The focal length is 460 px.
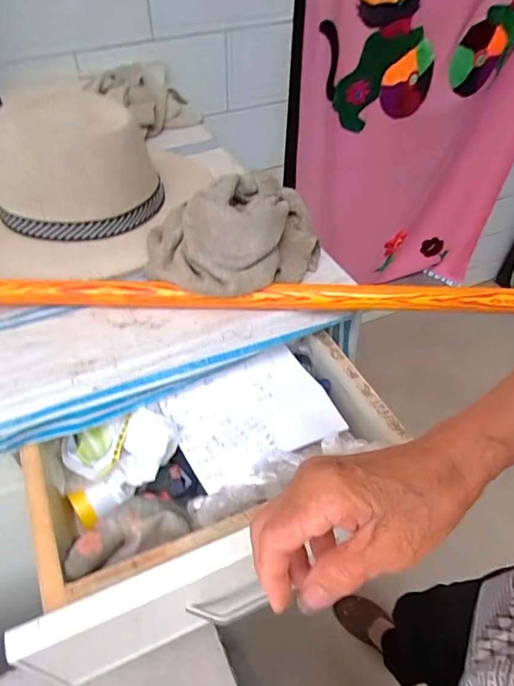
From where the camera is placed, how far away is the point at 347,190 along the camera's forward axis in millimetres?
1368

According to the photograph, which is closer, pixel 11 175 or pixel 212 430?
pixel 212 430

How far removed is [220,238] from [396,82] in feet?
2.806

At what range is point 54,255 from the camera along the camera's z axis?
508 millimetres

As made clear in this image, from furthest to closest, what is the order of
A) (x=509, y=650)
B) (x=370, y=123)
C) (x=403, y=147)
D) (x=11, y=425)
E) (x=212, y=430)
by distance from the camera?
(x=403, y=147) → (x=370, y=123) → (x=212, y=430) → (x=11, y=425) → (x=509, y=650)

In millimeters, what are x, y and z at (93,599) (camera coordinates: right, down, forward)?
(-112, 175, 300)

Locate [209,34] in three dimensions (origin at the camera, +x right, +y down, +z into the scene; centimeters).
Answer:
(-8.6, -54.5, 85.1)

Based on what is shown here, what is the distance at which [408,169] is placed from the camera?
1.327 meters

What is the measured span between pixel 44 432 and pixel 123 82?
0.609 meters

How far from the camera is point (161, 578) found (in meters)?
0.313

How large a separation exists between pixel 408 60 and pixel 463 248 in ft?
2.522

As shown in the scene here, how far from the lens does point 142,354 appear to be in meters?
0.422

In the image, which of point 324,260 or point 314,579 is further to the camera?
point 324,260

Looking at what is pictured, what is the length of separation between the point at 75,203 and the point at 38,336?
0.544 feet

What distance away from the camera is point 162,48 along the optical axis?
84.0 cm

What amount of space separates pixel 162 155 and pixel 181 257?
29.4 cm

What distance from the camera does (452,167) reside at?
1.388 m

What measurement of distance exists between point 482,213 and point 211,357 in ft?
4.749

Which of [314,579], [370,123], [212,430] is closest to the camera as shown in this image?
[314,579]

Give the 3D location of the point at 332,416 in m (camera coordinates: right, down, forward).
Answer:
(0.070, 0.070, 0.435)

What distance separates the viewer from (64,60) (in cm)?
77.5

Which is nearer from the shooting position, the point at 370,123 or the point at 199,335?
the point at 199,335

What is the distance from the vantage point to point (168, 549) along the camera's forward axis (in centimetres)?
33.5
